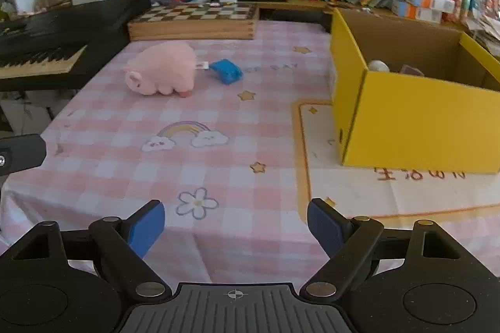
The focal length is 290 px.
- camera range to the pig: 382 mm
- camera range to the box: 237 mm
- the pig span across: 73 mm
